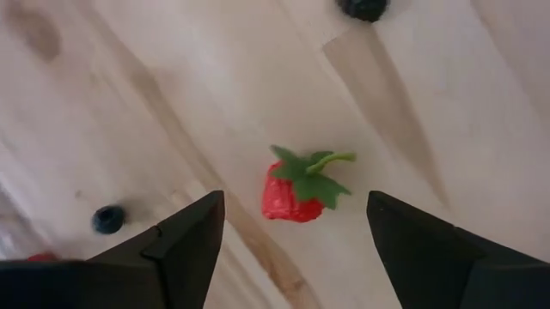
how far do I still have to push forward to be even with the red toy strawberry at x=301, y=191 17 mm
